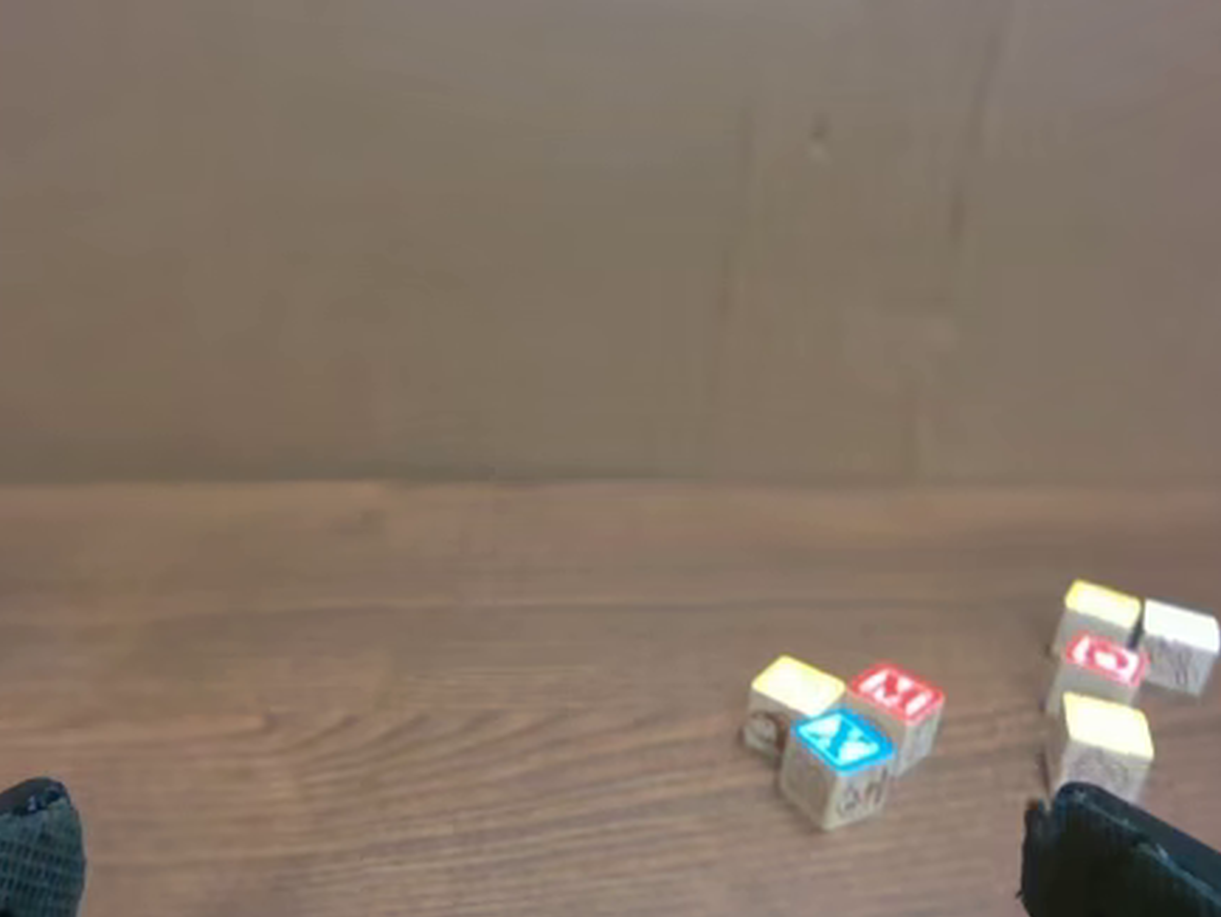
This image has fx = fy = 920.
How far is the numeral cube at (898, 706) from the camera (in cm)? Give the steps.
Physical size ≈ 4.0 cm
Opposite edges: (870, 666), (929, 749)
Size in pixels = √((929 − 870)² + (749 − 666)²) = 102 px
Distance = focal length × physical size ÷ size in pixels = 920 × 4.0 ÷ 102 = 36.1 cm
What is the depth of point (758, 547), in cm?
56.0
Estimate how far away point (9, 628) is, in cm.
45.6
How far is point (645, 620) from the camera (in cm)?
48.3
